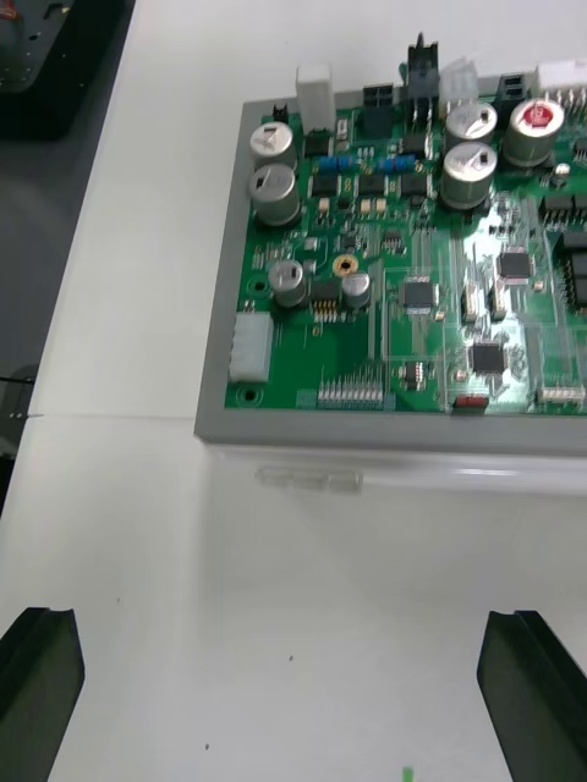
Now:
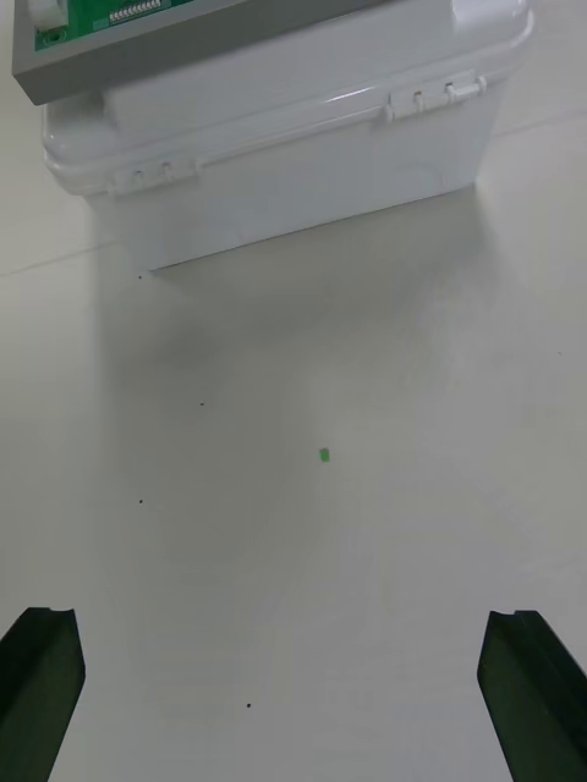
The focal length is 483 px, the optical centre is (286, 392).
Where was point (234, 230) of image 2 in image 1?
[369, 478]
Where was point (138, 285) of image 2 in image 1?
[251, 483]
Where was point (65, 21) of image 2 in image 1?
[265, 377]
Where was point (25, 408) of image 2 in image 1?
[110, 587]
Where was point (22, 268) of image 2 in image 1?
[138, 414]
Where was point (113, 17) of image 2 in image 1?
[322, 396]
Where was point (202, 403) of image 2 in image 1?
[287, 654]
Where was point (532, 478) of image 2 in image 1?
out of view
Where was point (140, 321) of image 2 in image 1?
[243, 529]
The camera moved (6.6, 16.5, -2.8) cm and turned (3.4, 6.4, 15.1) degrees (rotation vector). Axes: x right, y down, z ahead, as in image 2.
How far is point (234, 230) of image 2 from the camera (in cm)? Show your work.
In image 1: (369, 478)
Lens distortion: small
Corrected for the turn = (369, 478) rotated by (-3.4, -6.4, -15.1) degrees = (339, 488)
Shift in y = 488 - 230 = 258 px
Pixels from centre = 488 - 392 = 96 px
Depth = (focal length * move down - pixels from centre * move ahead) / shift = (483 * 16.5 - 96 * (-2.8)) / 258 = (7969.5 - (-268.8)) / 258 = 8238.3 / 258 = 31.9 cm
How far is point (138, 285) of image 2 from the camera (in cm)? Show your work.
In image 1: (251, 483)
Lens distortion: small
Corrected for the turn = (251, 483) rotated by (-3.4, -6.4, -15.1) degrees = (225, 527)
Shift in y = 527 - 285 = 242 px
Pixels from centre = 527 - 392 = 135 px
Depth = (focal length * move down - pixels from centre * move ahead) / shift = (483 * 16.5 - 135 * (-2.8)) / 242 = (7969.5 - (-378)) / 242 = 8347.5 / 242 = 34.5 cm
